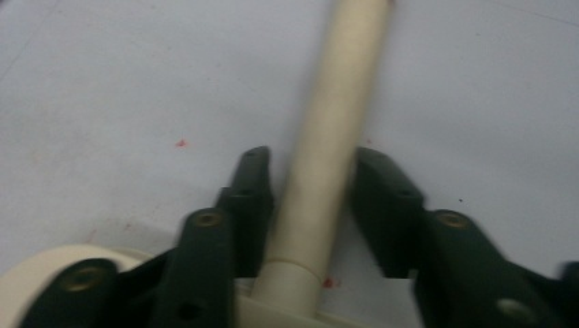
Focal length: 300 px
Q1. How far from the camera would you say the handle at x=328, y=151 is? No need to be exact. Reply in plain English.
A1. The handle at x=328, y=151 sits about 9 centimeters away.

Q2. Is the distance from the camera to the spot at x=313, y=36 smaller than the distance from the camera to the spot at x=324, y=308?
A2. no

Q3. Given 20 centimeters, is the spot at x=389, y=151 nearer the camera than that?
A3. yes

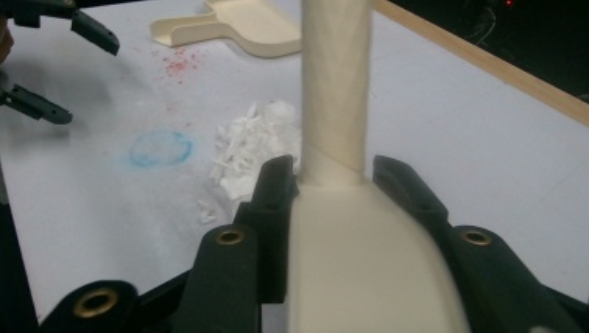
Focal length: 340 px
Q4. How far from the camera would you say the cream dustpan at x=242, y=17 is? No need to be exact. Reply in plain English.
A4. The cream dustpan at x=242, y=17 sits about 47 centimeters away.

Q5. Is the distance from the camera to the spot at x=578, y=139 smaller than the distance from the camera to the spot at x=35, y=204?
A5. no

Q6. Given 12 centimeters, is the spot at x=69, y=143 nearer the camera than that?
A6. no

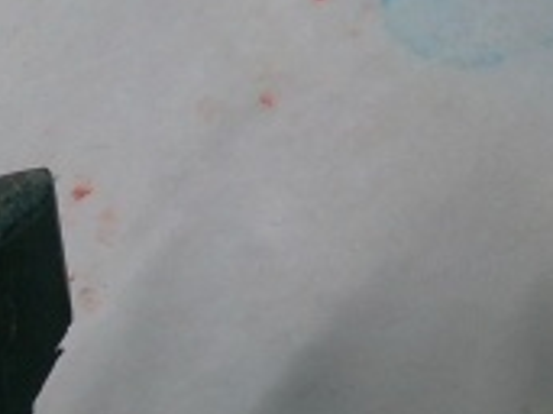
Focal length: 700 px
Q7. How far from the camera would you say the spot at x=202, y=279 is? No need to be exact. Reply in plain English.
A7. The spot at x=202, y=279 sits about 13 centimeters away.

Q8. Is the distance from the camera to the spot at x=237, y=140 smaller than the distance from the camera to the spot at x=496, y=140?
A8. no

Q9. Given 7.5 centimeters, is the spot at x=227, y=76 nearer the camera than that?
A9. no

